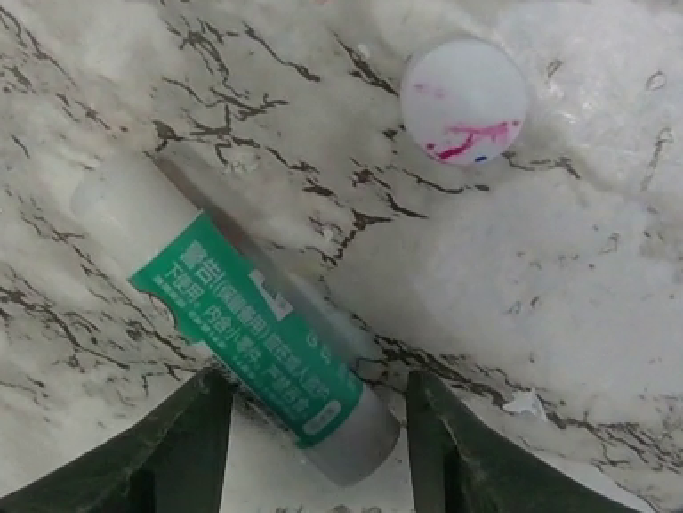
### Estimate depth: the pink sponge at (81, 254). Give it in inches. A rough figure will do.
Not found

